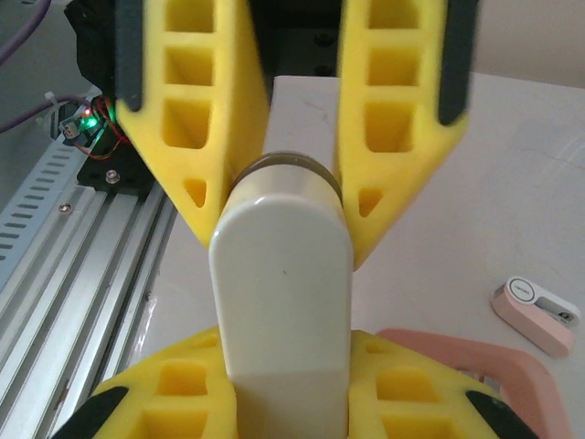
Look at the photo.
What distance separates the surface at (176, 94) from the camera in centimeters?
=> 7.6
Range to the surface at (312, 368) in centimeters?
=> 6.0
I'm trying to tell which is farther from the camera, the surface at (342, 195) or the surface at (356, 283).
=> surface at (356, 283)
Which one is closer to the lens, the surface at (410, 242) or the surface at (39, 257), in this image?
=> surface at (39, 257)
How far is the surface at (484, 315) from where the picture was taken in centimeters?
=> 31.2
how far is it the surface at (39, 257) to the surface at (484, 315)
[centimeters]
=> 38.2
Taking depth into account, what's the distance between the surface at (342, 195) and the surface at (356, 283) in centimeters?
=> 25.5
